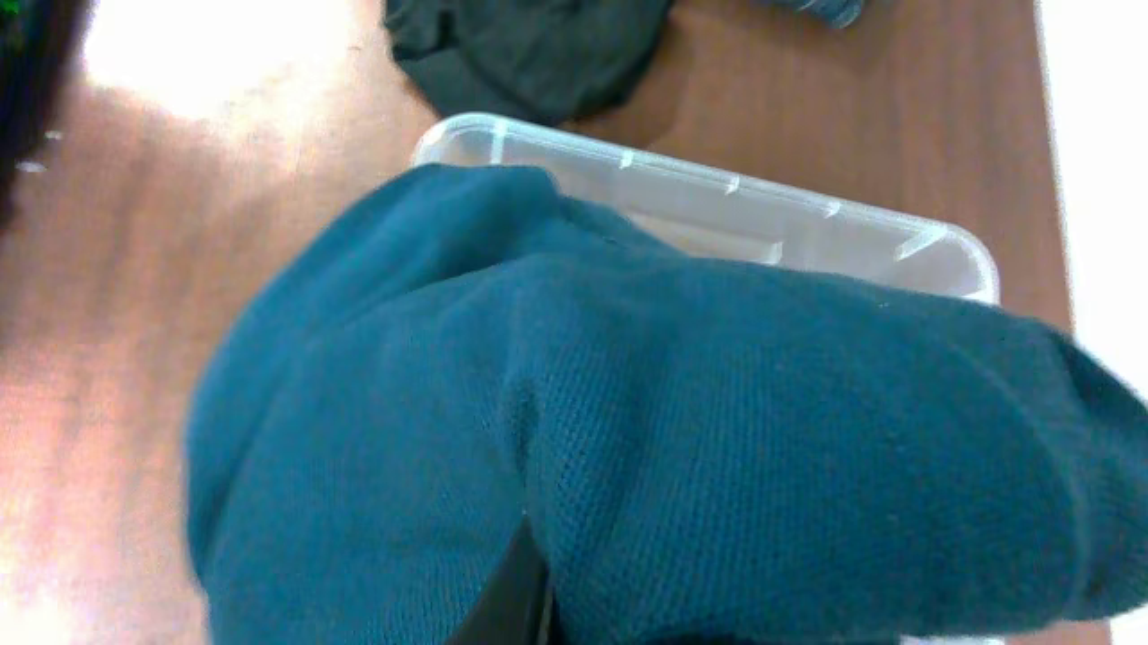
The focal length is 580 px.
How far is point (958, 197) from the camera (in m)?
0.469
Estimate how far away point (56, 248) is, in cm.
33.0
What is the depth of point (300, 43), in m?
0.387
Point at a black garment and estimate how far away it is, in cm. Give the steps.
Position in the image: (540, 61)
Opposite edges: (397, 61), (648, 61)
Apparent span = 648 - 397 = 251 px
Physical span: about 17.0 cm
Distance = focal length * physical span / apparent span = 580 * 17.0 / 251 = 39.3 cm
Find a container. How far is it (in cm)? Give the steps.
Position in the image: (727, 215)
Opposite edges: (420, 143), (998, 281)
Apparent span = sqrt((998 - 420)^2 + (281 - 143)^2) = 594 px
Physical span: about 28.5 cm
Distance = focal length * physical span / apparent span = 580 * 28.5 / 594 = 27.8 cm
